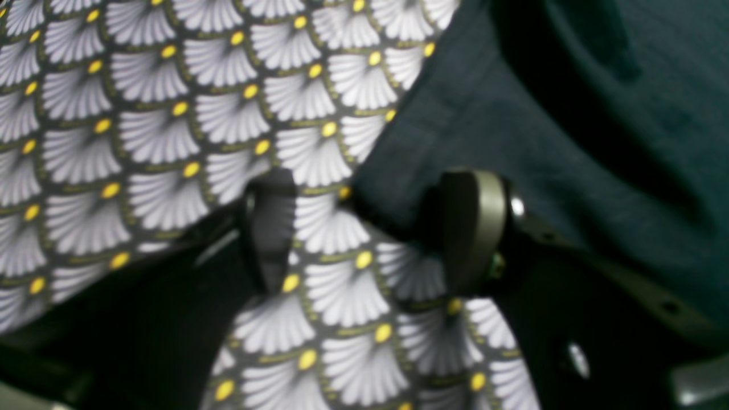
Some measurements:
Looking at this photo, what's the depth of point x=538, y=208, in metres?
Roughly 0.128 metres.
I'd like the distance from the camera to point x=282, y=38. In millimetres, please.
Roughly 137 millimetres from the viewpoint.
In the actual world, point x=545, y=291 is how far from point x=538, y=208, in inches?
About 2.6 inches, straight-line.
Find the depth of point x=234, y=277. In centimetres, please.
Its depth is about 8.0 centimetres.
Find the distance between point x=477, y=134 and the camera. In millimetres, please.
133 millimetres from the camera.
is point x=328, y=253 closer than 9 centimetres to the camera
no
